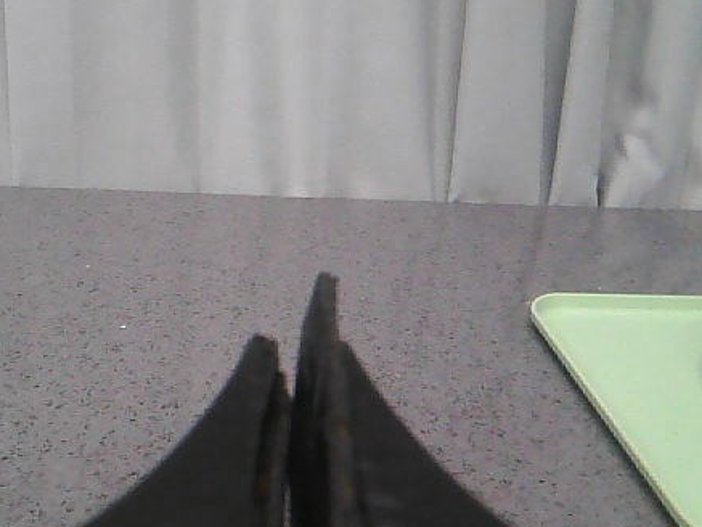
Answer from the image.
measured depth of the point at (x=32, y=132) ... 0.749 m
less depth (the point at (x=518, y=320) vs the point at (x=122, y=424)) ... the point at (x=122, y=424)
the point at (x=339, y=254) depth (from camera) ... 0.687 m
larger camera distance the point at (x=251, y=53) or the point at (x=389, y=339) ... the point at (x=251, y=53)
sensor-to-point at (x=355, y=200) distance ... 0.822 m
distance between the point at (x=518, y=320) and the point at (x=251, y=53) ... 0.360 m
